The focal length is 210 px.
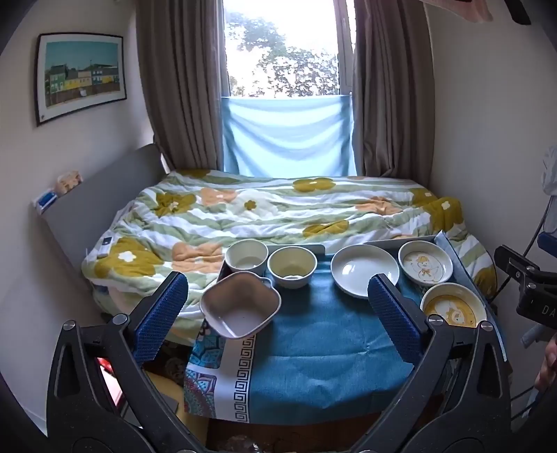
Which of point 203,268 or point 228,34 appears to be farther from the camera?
point 228,34

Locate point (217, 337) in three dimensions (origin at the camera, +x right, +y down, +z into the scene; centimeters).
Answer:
(-12.9, 26.1, 38.0)

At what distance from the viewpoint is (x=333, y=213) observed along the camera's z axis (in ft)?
3.537

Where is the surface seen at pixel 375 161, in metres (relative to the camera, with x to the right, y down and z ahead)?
(0.728, -0.388, 1.475)

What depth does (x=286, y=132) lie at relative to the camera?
1551 millimetres

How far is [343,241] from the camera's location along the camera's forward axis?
848 mm

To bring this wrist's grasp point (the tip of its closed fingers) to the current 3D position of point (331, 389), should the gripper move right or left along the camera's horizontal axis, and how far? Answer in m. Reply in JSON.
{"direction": "right", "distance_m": 0.092}

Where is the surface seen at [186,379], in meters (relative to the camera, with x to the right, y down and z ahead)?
(-0.172, 0.312, 0.280)

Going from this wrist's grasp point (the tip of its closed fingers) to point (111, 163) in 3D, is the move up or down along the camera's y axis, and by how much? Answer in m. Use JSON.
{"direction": "up", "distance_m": 0.320}

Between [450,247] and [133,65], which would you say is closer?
[450,247]

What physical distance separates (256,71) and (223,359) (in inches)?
66.24

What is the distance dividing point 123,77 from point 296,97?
1289mm

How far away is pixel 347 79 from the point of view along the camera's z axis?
4.326ft

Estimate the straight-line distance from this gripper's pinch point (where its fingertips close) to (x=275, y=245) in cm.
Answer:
45.4

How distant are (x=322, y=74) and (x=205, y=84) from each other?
2.793ft

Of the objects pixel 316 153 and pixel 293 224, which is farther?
pixel 316 153

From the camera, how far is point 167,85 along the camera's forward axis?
1.188 m

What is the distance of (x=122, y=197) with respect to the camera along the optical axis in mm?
1004

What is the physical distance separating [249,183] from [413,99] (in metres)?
1.336

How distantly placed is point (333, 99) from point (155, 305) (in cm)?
166.3

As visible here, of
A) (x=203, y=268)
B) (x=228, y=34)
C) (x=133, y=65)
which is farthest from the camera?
(x=228, y=34)

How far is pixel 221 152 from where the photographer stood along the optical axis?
1575mm

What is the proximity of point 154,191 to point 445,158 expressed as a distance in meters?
1.909

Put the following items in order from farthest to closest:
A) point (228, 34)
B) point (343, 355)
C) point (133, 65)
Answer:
point (228, 34) → point (133, 65) → point (343, 355)

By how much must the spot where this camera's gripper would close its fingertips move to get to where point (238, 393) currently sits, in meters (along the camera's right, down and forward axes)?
(-0.071, 0.279, 0.137)

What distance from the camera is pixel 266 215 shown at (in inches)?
43.66

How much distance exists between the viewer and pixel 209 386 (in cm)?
27.5
